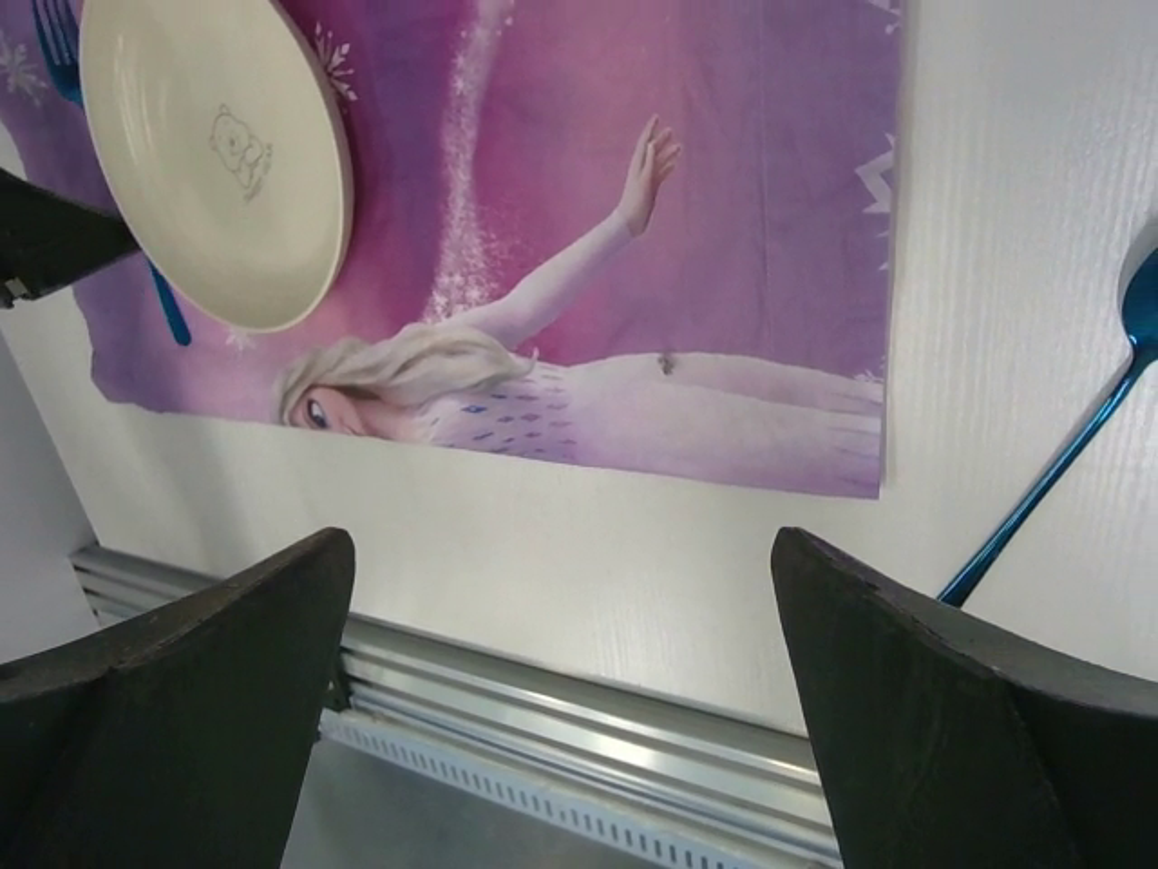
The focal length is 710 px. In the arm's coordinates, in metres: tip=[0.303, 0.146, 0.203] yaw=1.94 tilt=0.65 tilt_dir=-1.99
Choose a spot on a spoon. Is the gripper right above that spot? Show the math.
Spoon: at (1140, 306)
Going straight down, the gripper lands at: (774, 327)
Gap right in the picture ≈ 0.121 m
Gap up in the picture ≈ 0.026 m
Picture right, in the arm's axes = (cos(yaw), sin(yaw)) = (cos(1.94), sin(1.94)) = (-0.361, 0.933)
Picture up, in the arm's axes = (-sin(yaw), cos(yaw)) = (-0.933, -0.361)
Move = gap right * picture right + gap up * picture up = 0.121 * (-0.361, 0.933) + 0.026 * (-0.933, -0.361) = (-0.068, 0.104) m
Goal = tip + move = (0.303, 0.146) + (-0.068, 0.104) = (0.235, 0.250) m
Length of the move = sqrt((-0.068)^2 + 0.104^2) = 0.124 m
Lined up (within 0.02 m)? 0.124 >= 0.02, so no
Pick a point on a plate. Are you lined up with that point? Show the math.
Plate: at (210, 100)
Going straight down, the gripper lands at: (774, 327)
Gap right in the picture ≈ -0.324 m
Gap up in the picture ≈ 0.087 m
Picture right, in the arm's axes = (cos(yaw), sin(yaw)) = (cos(1.94), sin(1.94)) = (-0.361, 0.933)
Picture up, in the arm's axes = (-sin(yaw), cos(yaw)) = (-0.933, -0.361)
Move = gap right * picture right + gap up * picture up = -0.324 * (-0.361, 0.933) + 0.087 * (-0.933, -0.361) = (0.036, -0.334) m
Goal = tip + move = (0.303, 0.146) + (0.036, -0.334) = (0.339, -0.188) m
Length of the move = sqrt(0.036^2 + (-0.334)^2) = 0.336 m
Lined up (within 0.02 m)? 0.336 >= 0.02, so no
